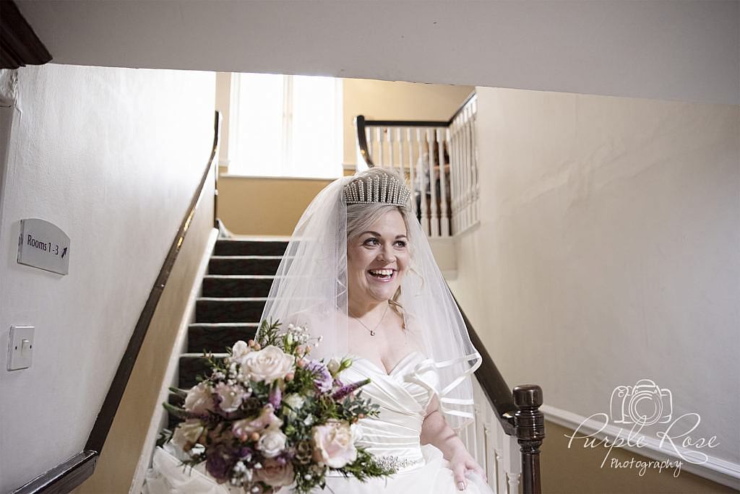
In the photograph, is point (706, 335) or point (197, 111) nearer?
point (706, 335)

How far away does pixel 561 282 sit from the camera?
3.87 meters

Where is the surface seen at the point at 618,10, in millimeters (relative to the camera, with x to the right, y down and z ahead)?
(647, -615, 1555)

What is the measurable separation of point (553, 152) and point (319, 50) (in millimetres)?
2773

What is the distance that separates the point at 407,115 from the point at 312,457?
7350mm

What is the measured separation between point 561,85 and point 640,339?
5.52 ft

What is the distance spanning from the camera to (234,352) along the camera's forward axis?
1.24 metres

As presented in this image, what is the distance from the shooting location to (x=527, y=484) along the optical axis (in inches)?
86.4

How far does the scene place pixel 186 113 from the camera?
404 cm

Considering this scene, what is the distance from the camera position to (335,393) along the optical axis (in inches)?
48.4

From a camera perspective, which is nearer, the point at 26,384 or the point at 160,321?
the point at 26,384

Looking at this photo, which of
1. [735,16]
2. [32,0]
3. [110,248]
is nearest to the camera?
[32,0]

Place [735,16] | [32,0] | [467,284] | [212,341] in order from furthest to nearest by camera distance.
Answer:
[467,284] → [212,341] → [735,16] → [32,0]

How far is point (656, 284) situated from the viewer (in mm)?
2877

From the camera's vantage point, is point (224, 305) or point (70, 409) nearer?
point (70, 409)

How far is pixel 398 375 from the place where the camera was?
6.29 feet

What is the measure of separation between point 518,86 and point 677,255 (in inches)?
53.5

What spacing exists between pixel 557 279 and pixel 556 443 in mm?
1064

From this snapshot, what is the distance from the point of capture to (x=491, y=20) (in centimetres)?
154

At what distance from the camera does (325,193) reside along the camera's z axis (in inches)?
85.2

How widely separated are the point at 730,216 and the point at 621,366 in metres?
1.10

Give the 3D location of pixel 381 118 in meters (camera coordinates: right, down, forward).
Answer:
(0.15, -1.75, 8.11)

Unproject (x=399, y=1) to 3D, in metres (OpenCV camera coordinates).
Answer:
(0.07, -0.60, 1.46)
